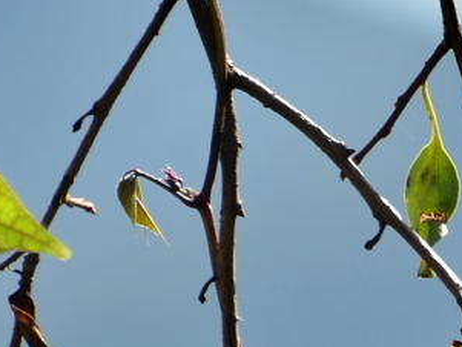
Judging by the image, how wide do you think the green leaf at x=432, y=188 is in cm? Digits only. 1.3
how long the green leaf at x=432, y=188 is in cm? Digits only. 4.7
